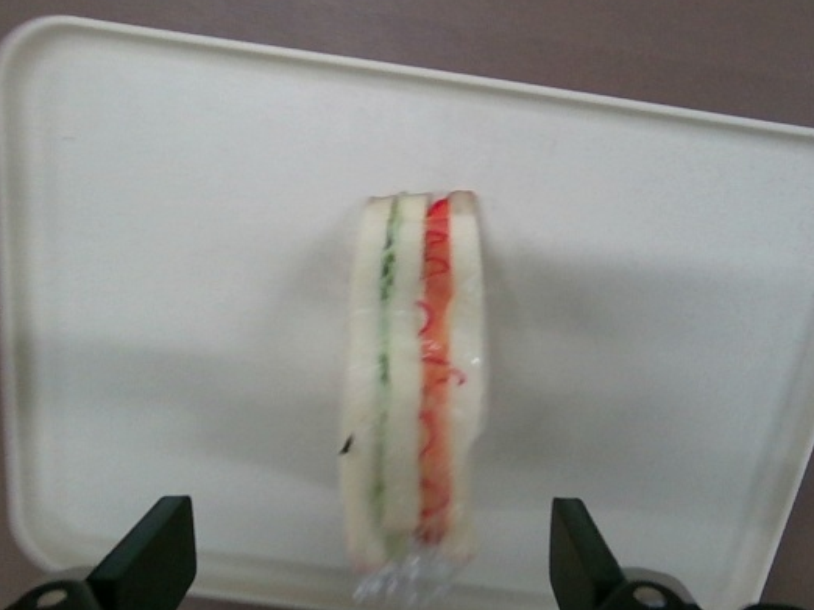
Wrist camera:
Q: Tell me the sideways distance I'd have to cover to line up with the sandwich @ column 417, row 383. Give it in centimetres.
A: It's 1.1 centimeters right.
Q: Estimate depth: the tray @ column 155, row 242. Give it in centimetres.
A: 27.0 centimeters, roughly.
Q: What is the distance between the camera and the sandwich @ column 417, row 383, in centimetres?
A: Maybe 21.4 centimeters.
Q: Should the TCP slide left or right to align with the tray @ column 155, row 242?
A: Left!
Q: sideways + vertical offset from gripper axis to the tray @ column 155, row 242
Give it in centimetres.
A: It's 10.7 centimeters left and 6.5 centimeters up in the gripper's frame.
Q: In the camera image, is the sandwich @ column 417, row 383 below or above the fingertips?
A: The sandwich @ column 417, row 383 appears above the fingertips in the camera image.
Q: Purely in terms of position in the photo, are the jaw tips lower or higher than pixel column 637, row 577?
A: In the photo, the jaw tips appear higher than pixel column 637, row 577.
